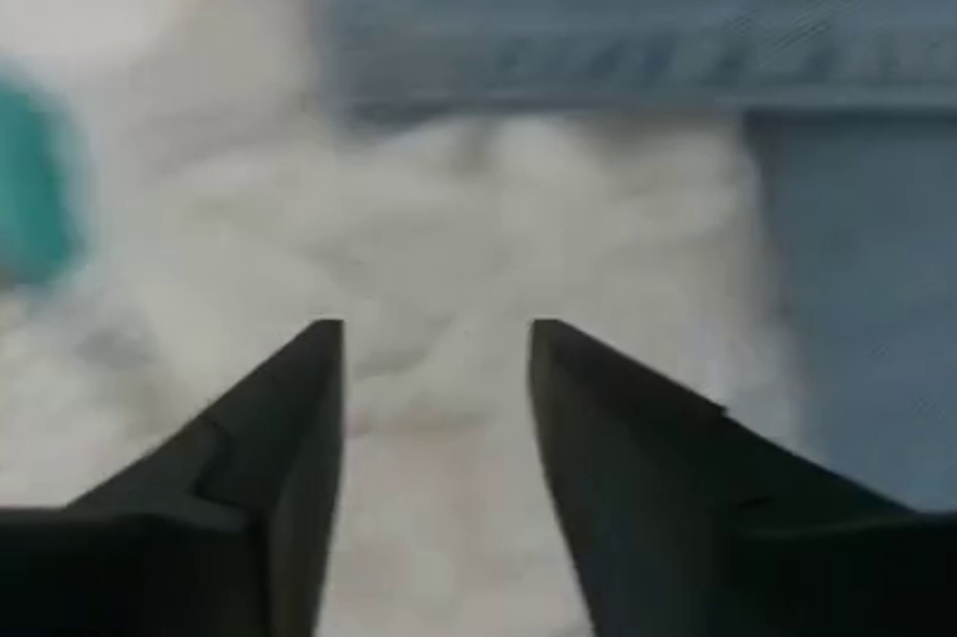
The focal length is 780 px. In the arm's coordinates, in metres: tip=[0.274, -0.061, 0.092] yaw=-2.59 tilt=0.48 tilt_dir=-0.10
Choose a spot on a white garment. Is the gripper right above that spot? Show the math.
White garment: at (445, 230)
Where the gripper would land: (504, 318)
Gap right in the picture ≈ -0.011 m
Gap up in the picture ≈ 0.016 m
Picture right, in the arm's axes = (cos(yaw), sin(yaw)) = (cos(-2.59), sin(-2.59)) = (-0.852, -0.524)
Picture up, in the arm's axes = (-sin(yaw), cos(yaw)) = (0.524, -0.852)
Move = gap right × picture right + gap up × picture up = -0.011 × (-0.852, -0.524) + 0.016 × (0.524, -0.852) = (0.018, -0.008) m
Target = tip + move = (0.274, -0.061) + (0.018, -0.008) = (0.292, -0.069) m
Distance to move = √(0.018² + (-0.008)²) = 0.01970 m
Lined up (within 0.02 m)? 0.01970 < 0.02, so yes
